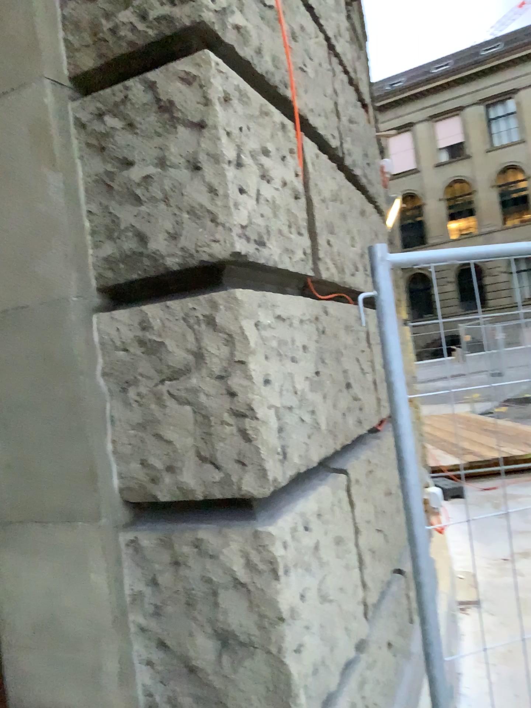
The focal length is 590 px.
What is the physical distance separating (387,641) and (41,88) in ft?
6.37

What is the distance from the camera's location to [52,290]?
1.35 meters

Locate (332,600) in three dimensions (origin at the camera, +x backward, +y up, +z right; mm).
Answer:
(-1468, -634, 169)

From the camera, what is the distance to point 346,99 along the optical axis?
100 inches

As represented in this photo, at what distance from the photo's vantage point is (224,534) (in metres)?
1.25

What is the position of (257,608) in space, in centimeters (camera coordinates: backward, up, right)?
(-123, -55, -1)

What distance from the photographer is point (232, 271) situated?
1.39 m

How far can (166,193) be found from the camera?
4.24 feet

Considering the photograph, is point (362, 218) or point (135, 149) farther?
point (362, 218)

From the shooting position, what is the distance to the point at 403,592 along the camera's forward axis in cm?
221

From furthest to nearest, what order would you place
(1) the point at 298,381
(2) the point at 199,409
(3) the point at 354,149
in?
(3) the point at 354,149
(1) the point at 298,381
(2) the point at 199,409

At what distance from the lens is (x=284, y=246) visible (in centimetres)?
154

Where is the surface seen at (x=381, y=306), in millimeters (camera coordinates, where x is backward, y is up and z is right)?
(-1316, 88, 263)

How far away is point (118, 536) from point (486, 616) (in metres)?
3.04

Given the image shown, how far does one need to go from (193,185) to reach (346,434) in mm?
937

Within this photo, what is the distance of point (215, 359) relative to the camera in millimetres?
1245

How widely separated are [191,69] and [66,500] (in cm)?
101

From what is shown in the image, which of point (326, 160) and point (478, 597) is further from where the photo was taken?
point (478, 597)

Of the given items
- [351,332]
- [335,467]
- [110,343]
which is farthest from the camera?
[351,332]

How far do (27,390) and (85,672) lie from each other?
0.66 metres

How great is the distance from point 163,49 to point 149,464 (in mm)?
936

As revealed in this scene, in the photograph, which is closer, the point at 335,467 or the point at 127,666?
the point at 127,666

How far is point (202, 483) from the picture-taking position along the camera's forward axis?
1273 mm
